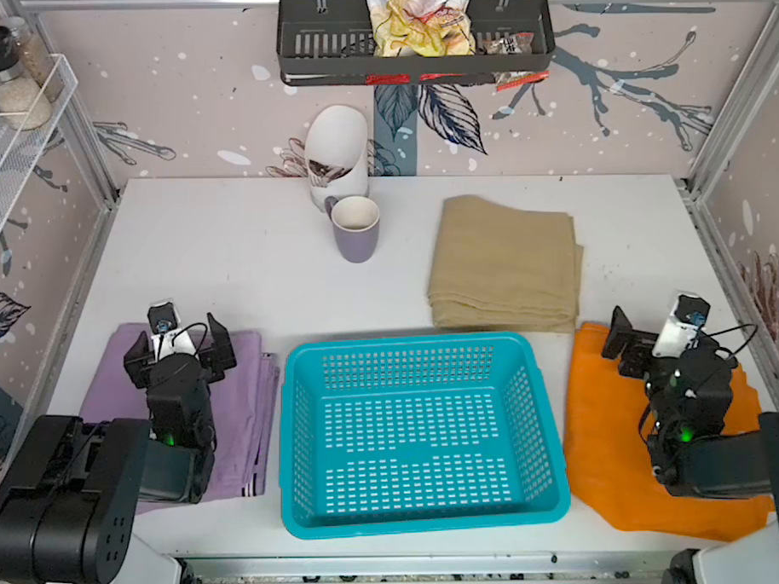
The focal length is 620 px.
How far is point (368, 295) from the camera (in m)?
1.07
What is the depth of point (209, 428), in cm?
76.1
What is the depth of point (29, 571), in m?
0.45
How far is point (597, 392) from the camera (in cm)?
92.2
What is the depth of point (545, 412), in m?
0.83
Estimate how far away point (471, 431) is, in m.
0.91
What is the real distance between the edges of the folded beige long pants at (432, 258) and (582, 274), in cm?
25.5
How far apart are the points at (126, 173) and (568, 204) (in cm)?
88.6
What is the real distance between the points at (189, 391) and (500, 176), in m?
0.78
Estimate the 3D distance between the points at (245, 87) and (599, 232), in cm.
71.8
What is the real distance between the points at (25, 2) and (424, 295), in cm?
77.6
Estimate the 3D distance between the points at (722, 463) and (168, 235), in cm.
97.7
